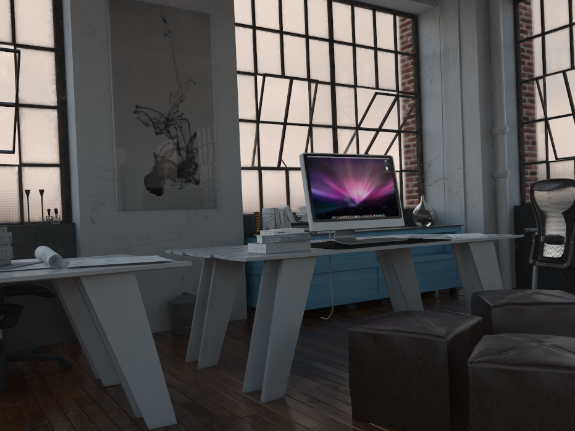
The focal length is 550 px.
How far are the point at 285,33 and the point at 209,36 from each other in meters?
1.06

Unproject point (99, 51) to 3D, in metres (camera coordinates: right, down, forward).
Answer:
(-1.42, -1.24, 4.20)

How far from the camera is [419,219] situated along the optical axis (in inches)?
226

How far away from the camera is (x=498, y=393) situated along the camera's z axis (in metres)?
1.69

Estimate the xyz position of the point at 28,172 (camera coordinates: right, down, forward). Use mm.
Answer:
(-1968, -326, 4207)

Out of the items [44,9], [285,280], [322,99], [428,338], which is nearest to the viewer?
[428,338]

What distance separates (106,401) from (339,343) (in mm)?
1595

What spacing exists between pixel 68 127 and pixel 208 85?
117 centimetres

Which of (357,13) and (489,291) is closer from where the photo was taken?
(489,291)

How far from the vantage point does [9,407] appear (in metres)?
2.68

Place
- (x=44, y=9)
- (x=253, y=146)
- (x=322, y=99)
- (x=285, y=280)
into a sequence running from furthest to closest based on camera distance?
(x=322, y=99), (x=253, y=146), (x=44, y=9), (x=285, y=280)

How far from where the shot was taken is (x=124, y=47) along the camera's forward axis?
168 inches

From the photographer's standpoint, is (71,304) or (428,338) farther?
(71,304)

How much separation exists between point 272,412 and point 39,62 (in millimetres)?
3312

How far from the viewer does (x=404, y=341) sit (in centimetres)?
216

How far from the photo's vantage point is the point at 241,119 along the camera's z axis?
5.16 metres

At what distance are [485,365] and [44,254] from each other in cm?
199

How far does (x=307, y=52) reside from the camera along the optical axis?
18.3 feet

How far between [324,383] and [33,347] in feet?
6.62

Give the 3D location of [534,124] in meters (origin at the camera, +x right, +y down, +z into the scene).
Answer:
(2.68, -0.99, 5.89)

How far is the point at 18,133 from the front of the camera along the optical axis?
417 cm

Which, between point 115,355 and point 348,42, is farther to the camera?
point 348,42

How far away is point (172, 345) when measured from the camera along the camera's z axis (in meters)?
3.88
